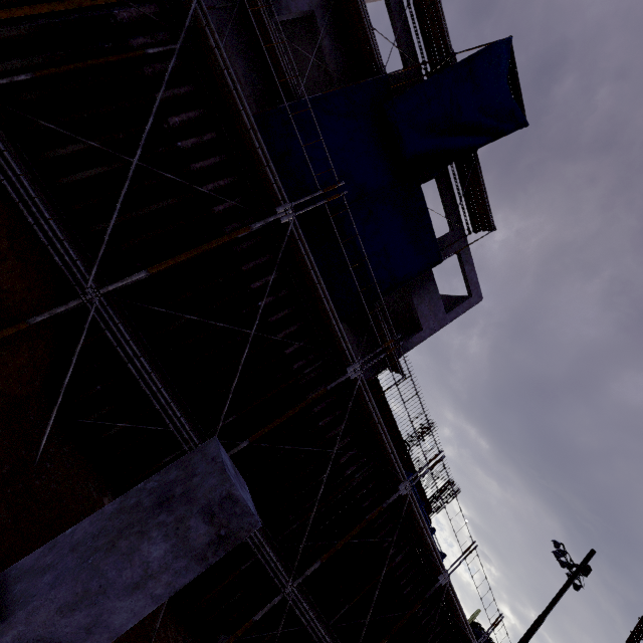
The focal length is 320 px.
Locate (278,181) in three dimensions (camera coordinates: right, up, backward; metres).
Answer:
(-0.87, 2.87, -6.57)

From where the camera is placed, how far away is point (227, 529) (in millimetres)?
2475

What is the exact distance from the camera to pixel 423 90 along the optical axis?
13.1m

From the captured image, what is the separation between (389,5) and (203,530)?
2019 centimetres

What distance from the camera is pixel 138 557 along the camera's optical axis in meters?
2.22

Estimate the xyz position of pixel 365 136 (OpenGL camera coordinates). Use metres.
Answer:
(1.72, 7.29, -12.65)

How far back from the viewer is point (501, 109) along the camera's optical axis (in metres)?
15.3

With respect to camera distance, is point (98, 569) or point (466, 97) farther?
point (466, 97)

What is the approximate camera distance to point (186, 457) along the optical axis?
2.82 metres

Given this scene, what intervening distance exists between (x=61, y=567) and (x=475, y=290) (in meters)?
20.0

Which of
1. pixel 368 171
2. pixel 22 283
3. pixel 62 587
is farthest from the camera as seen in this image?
pixel 368 171

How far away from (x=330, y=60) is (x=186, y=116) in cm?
964

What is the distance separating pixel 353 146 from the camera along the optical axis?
1246cm

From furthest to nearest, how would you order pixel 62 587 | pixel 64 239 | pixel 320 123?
pixel 320 123, pixel 64 239, pixel 62 587

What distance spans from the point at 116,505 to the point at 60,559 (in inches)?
16.4

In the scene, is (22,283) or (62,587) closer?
(62,587)

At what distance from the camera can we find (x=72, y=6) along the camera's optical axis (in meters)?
4.95

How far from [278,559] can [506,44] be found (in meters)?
22.5

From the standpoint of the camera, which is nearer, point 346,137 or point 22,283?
point 22,283

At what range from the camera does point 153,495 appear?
2.50 m

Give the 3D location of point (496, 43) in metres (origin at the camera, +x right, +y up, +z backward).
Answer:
(7.95, 12.60, -14.58)

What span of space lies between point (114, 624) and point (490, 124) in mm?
19354

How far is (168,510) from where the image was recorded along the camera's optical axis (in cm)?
227
